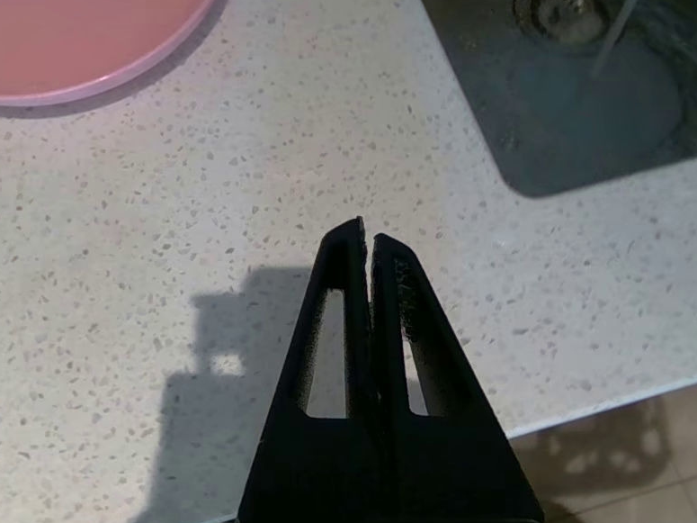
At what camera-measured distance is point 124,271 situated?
0.877 feet

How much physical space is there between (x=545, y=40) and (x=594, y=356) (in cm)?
45.8

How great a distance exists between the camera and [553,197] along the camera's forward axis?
29.1 centimetres

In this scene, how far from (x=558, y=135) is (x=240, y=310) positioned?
1.372 ft

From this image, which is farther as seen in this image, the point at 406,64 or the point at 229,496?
the point at 406,64

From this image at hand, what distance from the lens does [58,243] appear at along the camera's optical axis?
0.27 metres

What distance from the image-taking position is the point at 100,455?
0.24 m

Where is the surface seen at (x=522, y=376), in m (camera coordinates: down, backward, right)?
(0.050, -0.257, 0.075)

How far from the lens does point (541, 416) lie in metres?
0.25

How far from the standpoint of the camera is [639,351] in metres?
0.26

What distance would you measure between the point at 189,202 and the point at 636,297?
0.21 metres

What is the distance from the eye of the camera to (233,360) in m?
0.25

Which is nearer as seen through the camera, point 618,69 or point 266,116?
point 266,116

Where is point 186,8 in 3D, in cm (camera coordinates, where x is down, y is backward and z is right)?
(-13.9, -31.6, -8.9)

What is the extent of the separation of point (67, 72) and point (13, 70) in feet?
0.10

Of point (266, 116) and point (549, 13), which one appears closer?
point (266, 116)

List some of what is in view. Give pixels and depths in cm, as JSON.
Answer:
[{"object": "plate", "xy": [38, 13], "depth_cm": 32.0}]

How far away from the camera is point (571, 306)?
27.0 centimetres
